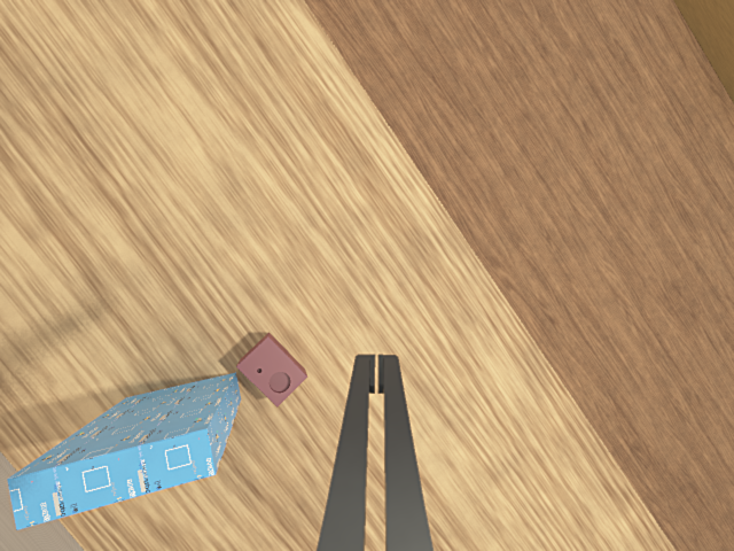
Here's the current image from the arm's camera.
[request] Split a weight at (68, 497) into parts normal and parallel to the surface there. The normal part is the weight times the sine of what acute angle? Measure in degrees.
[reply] 90°.
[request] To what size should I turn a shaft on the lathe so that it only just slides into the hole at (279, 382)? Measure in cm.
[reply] 2.3 centimeters.
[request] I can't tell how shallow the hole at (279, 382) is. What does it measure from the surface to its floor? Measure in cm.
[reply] 0.7 centimeters.
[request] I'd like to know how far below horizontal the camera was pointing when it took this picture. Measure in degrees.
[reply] 77°.
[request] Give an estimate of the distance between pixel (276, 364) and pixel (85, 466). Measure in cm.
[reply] 20.6 centimeters.
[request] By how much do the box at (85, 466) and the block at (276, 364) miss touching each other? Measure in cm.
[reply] 1.4 centimeters.
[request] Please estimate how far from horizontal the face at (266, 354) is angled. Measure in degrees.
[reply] 0°.
